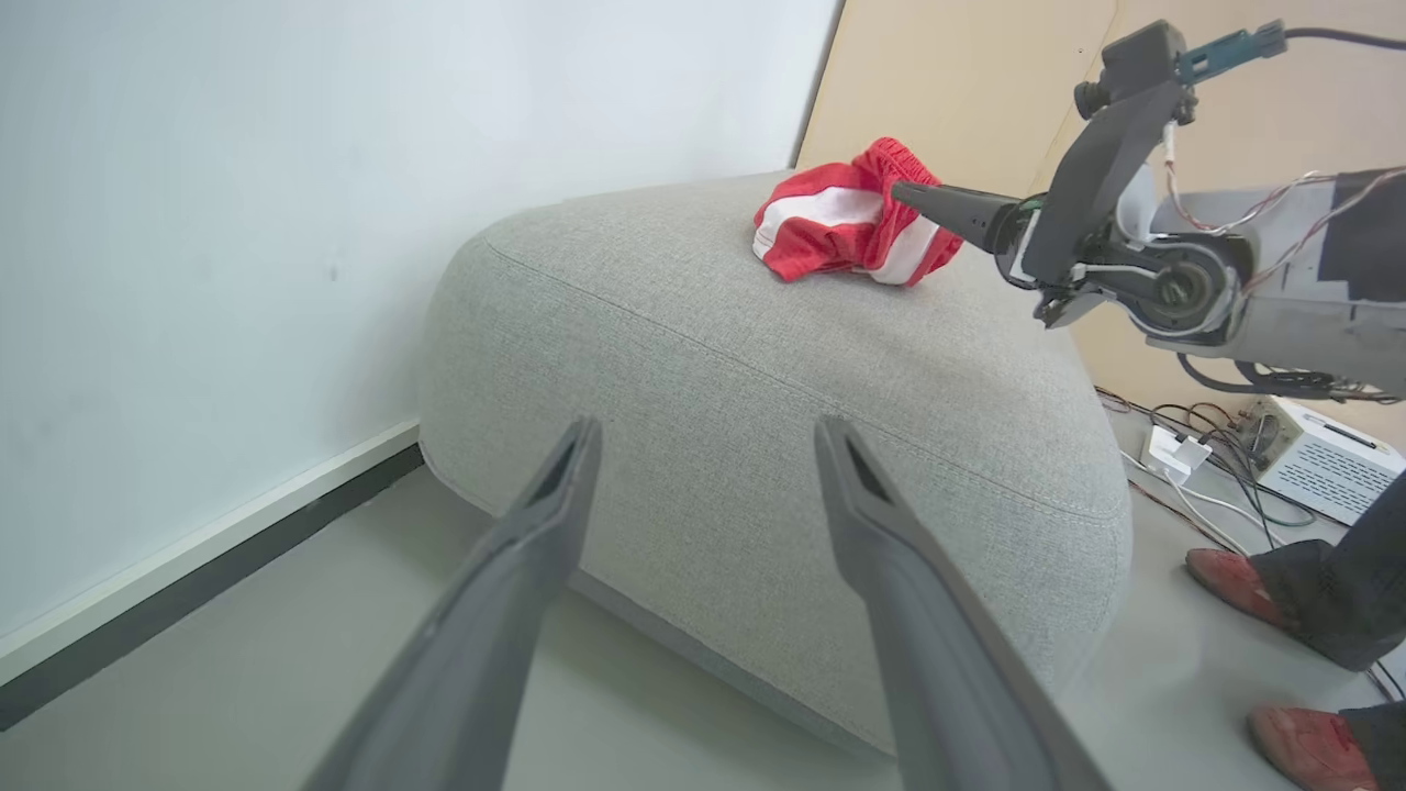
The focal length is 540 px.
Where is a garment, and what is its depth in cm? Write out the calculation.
Location: (834, 224)
Endpoints: (825, 165), (871, 279)
Span in pixels = √((871 − 825)² + (279 − 165)²) = 123 px
True span ≈ 9.5 cm
Depth = focal length × true span / span in pixels = 540 × 9.5 / 123 = 41.7 cm
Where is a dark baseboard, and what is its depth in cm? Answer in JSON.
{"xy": [197, 582], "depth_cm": 40.4}
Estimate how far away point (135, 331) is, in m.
0.309
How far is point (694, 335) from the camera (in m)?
0.357
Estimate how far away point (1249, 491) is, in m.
1.165
